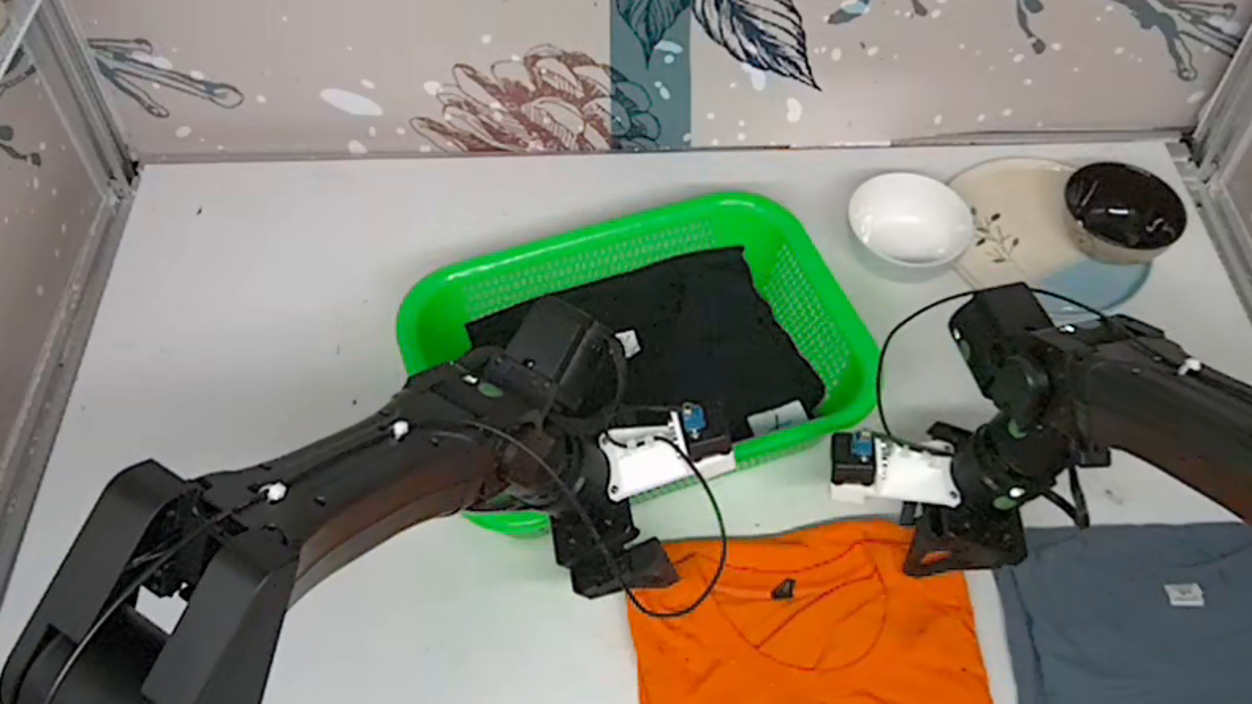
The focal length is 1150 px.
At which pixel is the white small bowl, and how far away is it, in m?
(910, 219), 1.130 m
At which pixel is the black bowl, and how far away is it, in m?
(1118, 212), 1.130 m
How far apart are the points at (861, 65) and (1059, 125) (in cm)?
24.6
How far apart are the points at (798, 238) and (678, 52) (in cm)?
27.5
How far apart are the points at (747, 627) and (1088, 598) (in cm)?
26.8
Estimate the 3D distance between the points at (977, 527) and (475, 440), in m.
0.390
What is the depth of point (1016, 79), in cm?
125.1
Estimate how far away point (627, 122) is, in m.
1.253
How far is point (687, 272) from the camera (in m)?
1.076
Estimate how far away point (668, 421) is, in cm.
79.4
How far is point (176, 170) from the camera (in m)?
1.247
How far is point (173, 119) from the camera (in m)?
1.236
